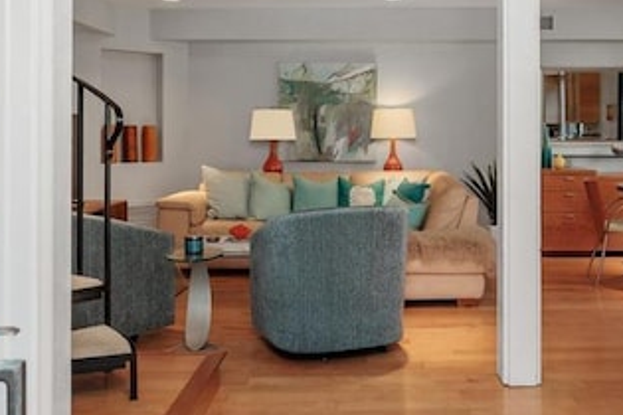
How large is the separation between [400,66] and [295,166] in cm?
149

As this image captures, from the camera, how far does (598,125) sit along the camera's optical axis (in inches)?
294

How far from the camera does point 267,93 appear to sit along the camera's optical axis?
7.61 m

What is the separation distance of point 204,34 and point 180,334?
3670 millimetres

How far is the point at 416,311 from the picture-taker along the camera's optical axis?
17.2 feet

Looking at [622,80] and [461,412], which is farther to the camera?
[622,80]

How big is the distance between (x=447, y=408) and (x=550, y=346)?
1.16m

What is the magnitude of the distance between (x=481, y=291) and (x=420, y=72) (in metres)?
2.91

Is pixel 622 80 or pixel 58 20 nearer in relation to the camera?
pixel 58 20

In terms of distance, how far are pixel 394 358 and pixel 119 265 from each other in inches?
62.4

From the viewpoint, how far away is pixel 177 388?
3.25 meters

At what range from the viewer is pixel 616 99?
7372mm

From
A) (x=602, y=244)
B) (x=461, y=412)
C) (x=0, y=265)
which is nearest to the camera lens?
(x=0, y=265)

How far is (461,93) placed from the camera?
746cm

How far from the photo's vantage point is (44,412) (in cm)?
174

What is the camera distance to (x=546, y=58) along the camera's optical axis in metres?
7.28

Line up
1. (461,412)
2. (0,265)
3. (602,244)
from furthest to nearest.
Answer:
(602,244), (461,412), (0,265)

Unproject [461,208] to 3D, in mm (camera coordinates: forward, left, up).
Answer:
(5875, -1208, -5)

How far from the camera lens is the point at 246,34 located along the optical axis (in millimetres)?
7206

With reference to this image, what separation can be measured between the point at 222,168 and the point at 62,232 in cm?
596

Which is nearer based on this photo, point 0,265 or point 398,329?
point 0,265

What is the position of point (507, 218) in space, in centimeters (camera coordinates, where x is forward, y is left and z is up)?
(347, -93, -5)

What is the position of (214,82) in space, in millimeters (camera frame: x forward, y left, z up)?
(7670, 987, 1303)
